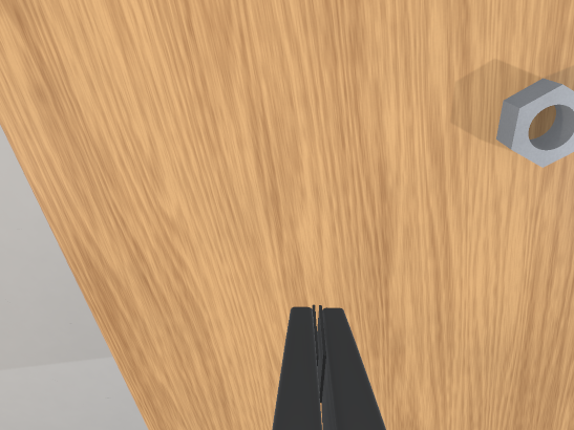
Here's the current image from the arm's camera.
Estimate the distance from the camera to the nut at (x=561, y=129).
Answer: Around 0.160 m
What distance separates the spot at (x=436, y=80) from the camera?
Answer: Around 0.159 m
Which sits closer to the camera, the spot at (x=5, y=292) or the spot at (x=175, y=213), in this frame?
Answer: The spot at (x=175, y=213)
